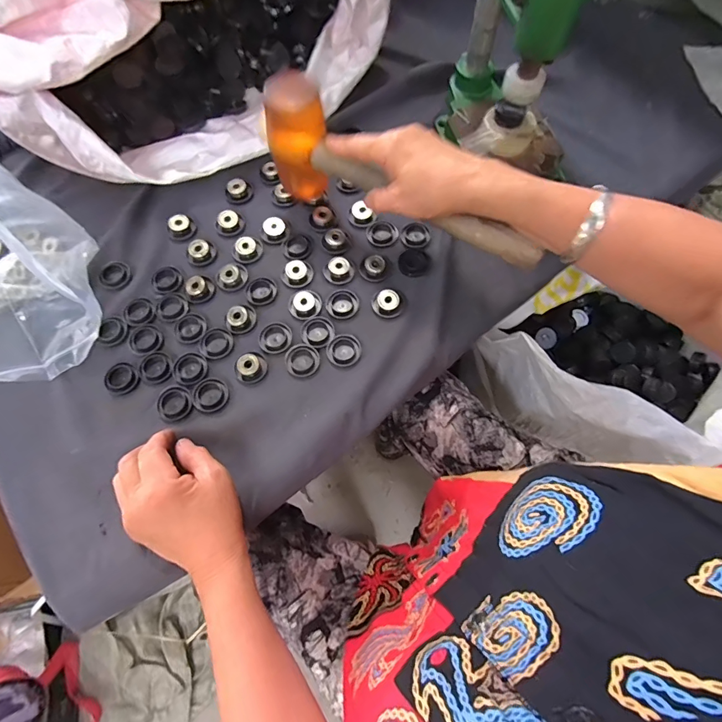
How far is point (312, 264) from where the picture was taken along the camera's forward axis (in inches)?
18.06

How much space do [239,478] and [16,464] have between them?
21.1 cm

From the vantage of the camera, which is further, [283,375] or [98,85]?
[98,85]

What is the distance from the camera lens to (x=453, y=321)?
0.42 meters

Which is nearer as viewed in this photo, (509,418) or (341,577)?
(341,577)

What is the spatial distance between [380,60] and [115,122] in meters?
0.35

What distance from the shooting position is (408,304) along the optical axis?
43.6 centimetres

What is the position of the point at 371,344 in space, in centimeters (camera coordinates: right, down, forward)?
(1.1, -1.7, 42.1)

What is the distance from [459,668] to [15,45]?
62.0 centimetres

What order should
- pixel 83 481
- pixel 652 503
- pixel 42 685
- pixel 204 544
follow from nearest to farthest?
1. pixel 652 503
2. pixel 204 544
3. pixel 83 481
4. pixel 42 685

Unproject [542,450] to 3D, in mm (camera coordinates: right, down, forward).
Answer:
(206, 102, 469)

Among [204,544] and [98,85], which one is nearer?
[204,544]

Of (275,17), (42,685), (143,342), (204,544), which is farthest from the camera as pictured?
(42,685)

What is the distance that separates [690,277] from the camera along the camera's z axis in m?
0.30

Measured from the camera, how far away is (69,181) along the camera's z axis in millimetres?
527

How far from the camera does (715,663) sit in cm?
15.3

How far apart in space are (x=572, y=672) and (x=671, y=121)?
624 mm

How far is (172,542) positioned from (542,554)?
0.877 feet

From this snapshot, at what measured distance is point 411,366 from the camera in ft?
1.33

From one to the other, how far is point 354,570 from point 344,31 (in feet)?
2.10

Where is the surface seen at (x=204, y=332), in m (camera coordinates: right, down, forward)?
(-0.163, -0.030, 0.430)

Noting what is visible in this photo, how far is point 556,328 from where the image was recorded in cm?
65.4

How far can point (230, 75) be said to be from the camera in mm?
575
